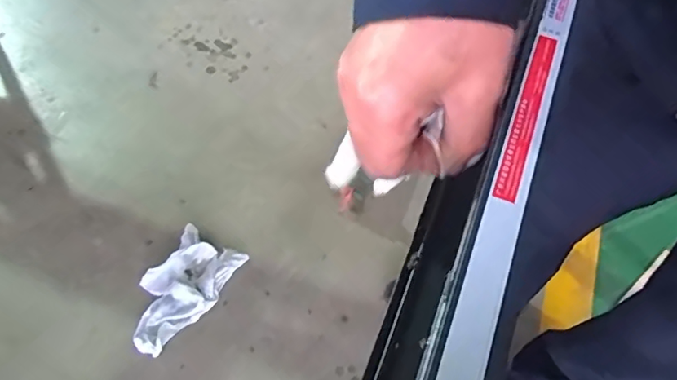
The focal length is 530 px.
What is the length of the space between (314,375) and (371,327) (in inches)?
5.80

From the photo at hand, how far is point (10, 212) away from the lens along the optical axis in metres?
1.244

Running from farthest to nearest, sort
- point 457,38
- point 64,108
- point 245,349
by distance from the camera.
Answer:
point 64,108, point 245,349, point 457,38

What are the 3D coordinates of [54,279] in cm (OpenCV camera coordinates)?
(-62.1, 19.5, 115.4)

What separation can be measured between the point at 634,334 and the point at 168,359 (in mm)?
810

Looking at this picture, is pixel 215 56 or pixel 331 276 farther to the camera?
pixel 215 56

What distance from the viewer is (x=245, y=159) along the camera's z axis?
4.230ft

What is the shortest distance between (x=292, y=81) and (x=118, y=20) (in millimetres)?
615

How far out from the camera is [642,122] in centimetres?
45.3

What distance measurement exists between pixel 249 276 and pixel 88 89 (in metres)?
0.746

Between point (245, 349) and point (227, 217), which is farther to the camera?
point (227, 217)

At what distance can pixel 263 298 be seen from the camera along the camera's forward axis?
3.591 feet

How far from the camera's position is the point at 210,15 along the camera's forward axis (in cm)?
157.2

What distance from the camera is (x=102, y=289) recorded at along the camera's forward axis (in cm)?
112.2

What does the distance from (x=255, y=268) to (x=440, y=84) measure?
3.065 feet

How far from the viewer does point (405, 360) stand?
25.0 cm

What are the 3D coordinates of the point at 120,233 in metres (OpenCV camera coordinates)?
(-0.497, 0.099, 1.203)

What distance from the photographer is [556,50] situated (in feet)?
0.880

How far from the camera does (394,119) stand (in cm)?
24.8

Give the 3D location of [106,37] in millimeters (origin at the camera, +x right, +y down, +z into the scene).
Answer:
(-685, -451, 1558)

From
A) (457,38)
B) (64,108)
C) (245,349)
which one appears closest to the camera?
(457,38)

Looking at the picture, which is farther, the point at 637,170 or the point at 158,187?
the point at 158,187

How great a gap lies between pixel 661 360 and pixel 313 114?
958mm
